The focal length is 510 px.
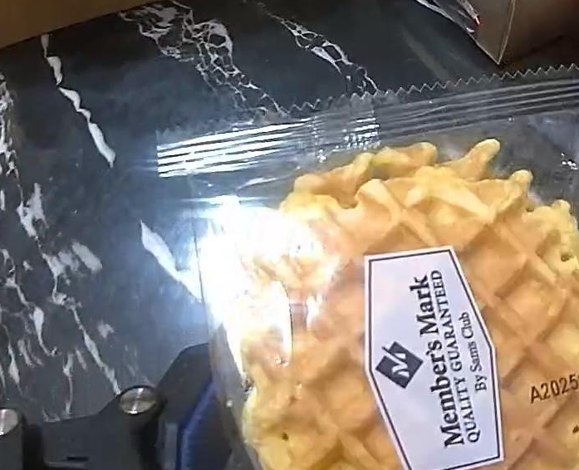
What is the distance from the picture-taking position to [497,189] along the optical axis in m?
0.098

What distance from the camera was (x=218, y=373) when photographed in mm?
93

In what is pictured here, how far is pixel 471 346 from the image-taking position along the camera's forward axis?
0.085m

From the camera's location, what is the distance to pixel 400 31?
20.0 cm

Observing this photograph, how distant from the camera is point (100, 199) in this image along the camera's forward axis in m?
0.187

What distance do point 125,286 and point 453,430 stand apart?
121mm

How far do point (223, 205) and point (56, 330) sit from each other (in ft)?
0.323

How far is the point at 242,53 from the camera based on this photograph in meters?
0.209

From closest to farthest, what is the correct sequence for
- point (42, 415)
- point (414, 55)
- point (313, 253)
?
point (313, 253), point (42, 415), point (414, 55)

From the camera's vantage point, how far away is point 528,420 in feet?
0.261

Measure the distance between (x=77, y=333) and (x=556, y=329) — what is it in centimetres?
14.6

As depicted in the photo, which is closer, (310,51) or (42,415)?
(42,415)

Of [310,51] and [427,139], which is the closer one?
[427,139]

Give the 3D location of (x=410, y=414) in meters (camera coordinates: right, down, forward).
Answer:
(0.019, 0.031, 0.082)

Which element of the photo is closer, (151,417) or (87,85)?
(151,417)

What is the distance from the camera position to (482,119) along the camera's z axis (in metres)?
0.112

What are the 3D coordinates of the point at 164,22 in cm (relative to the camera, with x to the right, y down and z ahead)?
(-6.6, -9.9, 23.0)

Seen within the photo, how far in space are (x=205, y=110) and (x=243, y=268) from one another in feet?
0.377

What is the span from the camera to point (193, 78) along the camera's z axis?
0.207 m

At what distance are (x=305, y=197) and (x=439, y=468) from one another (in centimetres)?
5.8

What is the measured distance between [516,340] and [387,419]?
0.090 feet

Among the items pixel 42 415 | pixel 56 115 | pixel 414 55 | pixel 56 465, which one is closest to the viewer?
pixel 56 465

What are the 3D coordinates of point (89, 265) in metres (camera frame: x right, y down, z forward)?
(-0.073, 0.013, 0.174)
